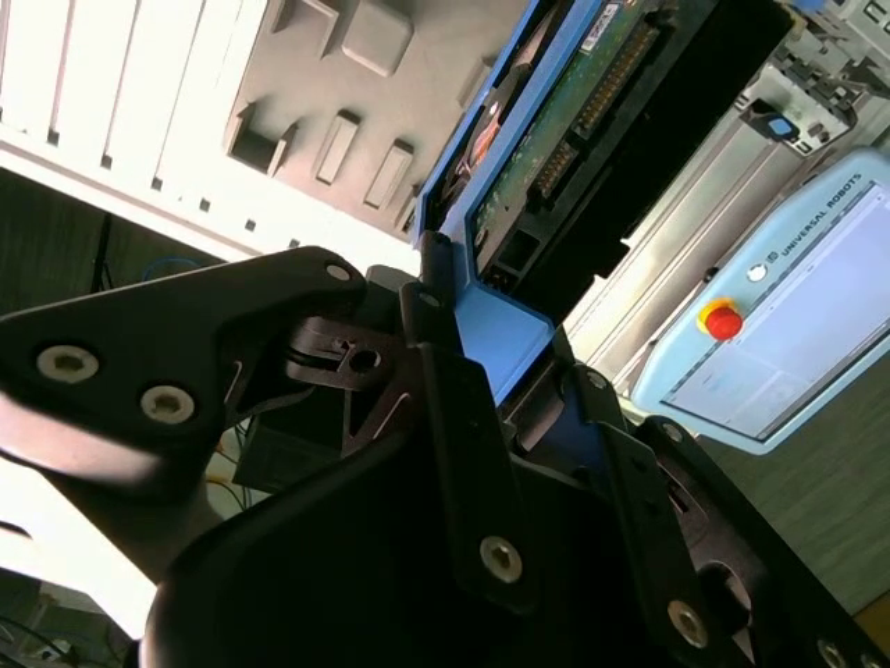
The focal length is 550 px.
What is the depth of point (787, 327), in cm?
52.0
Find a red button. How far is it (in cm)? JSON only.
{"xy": [725, 323], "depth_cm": 47.8}
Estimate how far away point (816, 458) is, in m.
1.90
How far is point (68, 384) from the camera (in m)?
0.06
